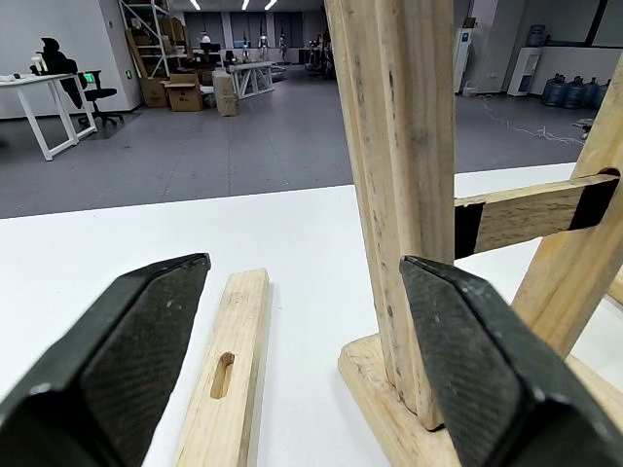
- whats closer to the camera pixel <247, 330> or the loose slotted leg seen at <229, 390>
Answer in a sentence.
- The loose slotted leg seen at <229, 390> is in front.
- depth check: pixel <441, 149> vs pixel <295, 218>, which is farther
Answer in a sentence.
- My answer is pixel <295, 218>.
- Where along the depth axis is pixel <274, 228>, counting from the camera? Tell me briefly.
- Approximately 38.2 cm.
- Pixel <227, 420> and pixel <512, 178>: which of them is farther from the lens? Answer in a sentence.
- Pixel <512, 178> is farther.
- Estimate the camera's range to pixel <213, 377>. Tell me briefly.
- 18.7 cm, roughly.
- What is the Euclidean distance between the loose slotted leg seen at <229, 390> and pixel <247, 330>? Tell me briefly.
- Around 4.5 cm, point to point.
